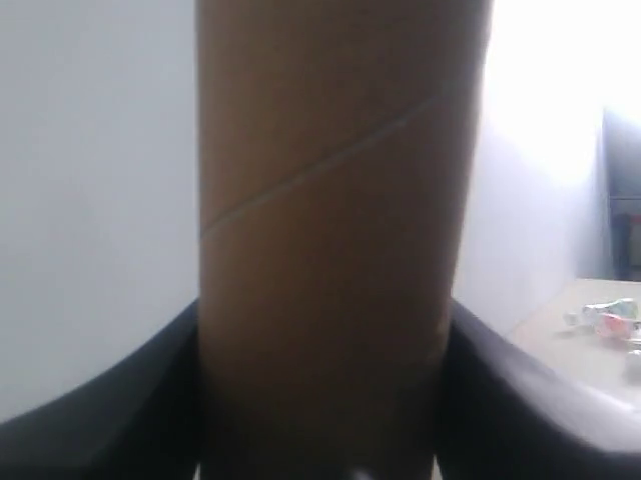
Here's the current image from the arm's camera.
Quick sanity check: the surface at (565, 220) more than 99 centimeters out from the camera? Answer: Yes
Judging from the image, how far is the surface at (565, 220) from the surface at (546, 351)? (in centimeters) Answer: 69 centimeters
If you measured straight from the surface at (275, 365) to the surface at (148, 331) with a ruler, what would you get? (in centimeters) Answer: 58 centimeters
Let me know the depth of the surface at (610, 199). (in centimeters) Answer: 230 centimeters
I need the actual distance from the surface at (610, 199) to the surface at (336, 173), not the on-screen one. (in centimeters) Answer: 260 centimeters
